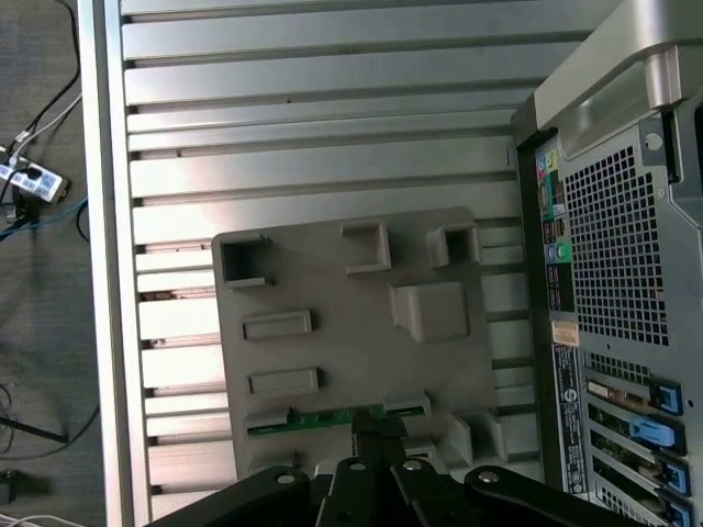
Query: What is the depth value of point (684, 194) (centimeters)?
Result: 21.4 cm.
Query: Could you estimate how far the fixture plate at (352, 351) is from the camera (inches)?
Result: 13.9 in.
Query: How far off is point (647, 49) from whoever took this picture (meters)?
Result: 0.209 m.
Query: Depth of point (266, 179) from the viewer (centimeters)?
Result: 36.5 cm.
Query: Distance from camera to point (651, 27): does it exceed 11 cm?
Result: Yes.
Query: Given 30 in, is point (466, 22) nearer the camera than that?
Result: Yes.
